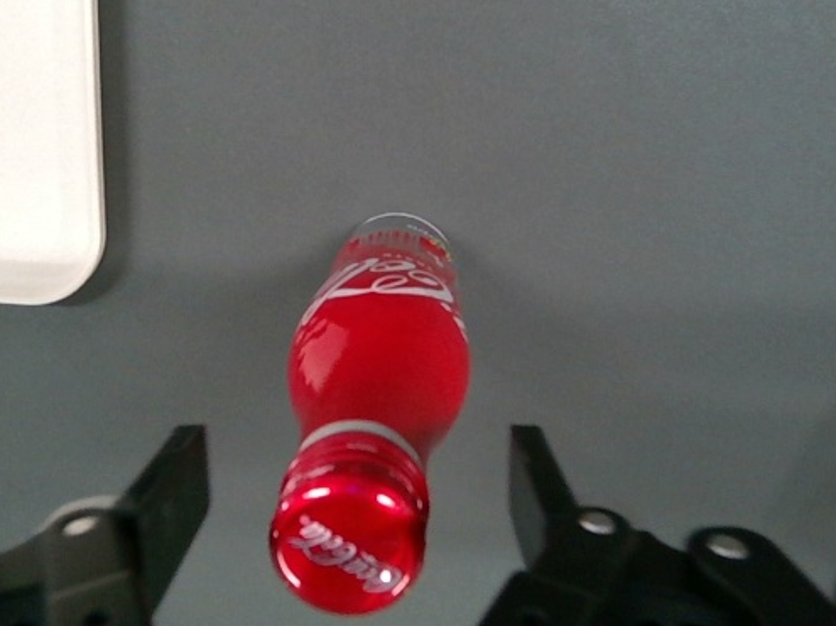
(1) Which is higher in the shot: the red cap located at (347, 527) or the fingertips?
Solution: the fingertips
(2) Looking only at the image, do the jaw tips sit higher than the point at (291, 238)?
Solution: no
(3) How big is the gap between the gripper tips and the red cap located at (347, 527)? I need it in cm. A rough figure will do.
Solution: 4 cm
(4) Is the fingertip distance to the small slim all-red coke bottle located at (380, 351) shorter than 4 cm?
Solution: yes
